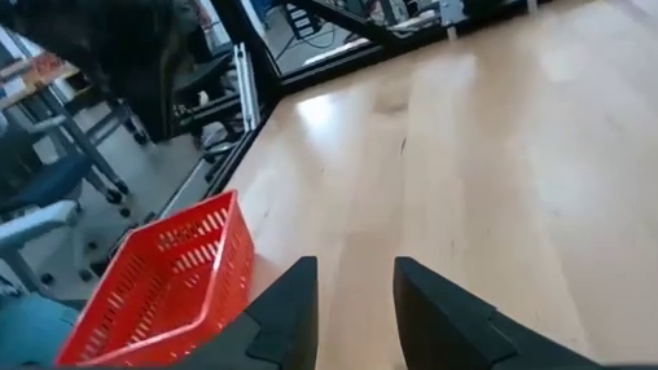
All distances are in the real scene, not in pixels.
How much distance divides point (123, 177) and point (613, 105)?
3.61 meters

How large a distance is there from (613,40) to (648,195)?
0.807 ft

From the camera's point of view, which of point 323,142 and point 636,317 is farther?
point 323,142

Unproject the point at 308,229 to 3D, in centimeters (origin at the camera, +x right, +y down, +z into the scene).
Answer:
(-1.8, 4.0, 37.2)

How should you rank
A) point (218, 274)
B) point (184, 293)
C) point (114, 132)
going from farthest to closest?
point (114, 132) > point (184, 293) > point (218, 274)

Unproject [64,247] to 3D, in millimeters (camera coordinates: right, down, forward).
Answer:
(-1947, 461, 2995)

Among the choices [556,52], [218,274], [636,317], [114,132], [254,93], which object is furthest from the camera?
[114,132]

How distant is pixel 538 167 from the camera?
1.030ft

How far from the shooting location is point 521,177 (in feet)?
1.02

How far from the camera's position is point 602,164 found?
0.29m

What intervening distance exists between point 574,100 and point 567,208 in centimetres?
14.3

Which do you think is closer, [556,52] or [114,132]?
[556,52]

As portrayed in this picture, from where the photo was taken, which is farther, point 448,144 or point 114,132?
point 114,132

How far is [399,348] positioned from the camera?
23.4 centimetres

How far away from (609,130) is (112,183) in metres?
3.43

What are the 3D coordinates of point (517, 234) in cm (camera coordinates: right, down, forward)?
(12.1, 3.2, 26.8)

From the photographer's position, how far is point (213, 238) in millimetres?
378

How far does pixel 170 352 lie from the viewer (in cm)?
24.7

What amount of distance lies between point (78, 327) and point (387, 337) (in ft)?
0.68

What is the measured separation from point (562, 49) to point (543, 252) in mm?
302

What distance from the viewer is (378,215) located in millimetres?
347

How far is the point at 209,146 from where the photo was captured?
3.18 m

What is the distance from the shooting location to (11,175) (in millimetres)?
2534
